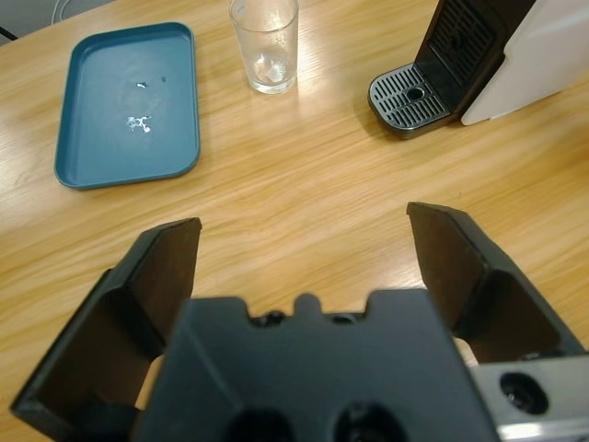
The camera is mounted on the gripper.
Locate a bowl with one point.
I can't tell, because I don't see any bowl.
How far does the flat teal plastic tray lie from the point of view of this shot? Tell me briefly.
About 34.8 centimeters.
Where in the image can you see the silver drip grate?
(409, 97)
how far is the point at (340, 290) from the point at (377, 135) in real life
Tell me briefly.
Close to 19.5 centimeters.
Distance of the point at (354, 89) from the lens? Tell me briefly.
Roughly 35.5 centimeters.
